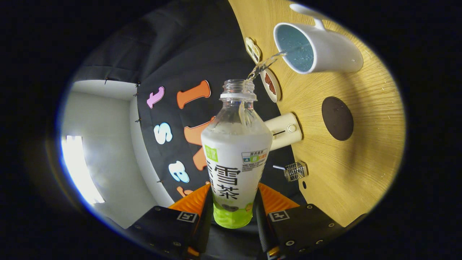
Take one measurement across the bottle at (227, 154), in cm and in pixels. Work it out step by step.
True span ≈ 5.1 cm
Opposite edges: (205, 158), (270, 147)
Span in pixels = √((270 - 205)² + (158 - 147)²) = 66 px
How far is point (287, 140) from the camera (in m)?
0.416
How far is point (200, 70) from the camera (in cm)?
71.8
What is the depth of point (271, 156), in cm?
69.2
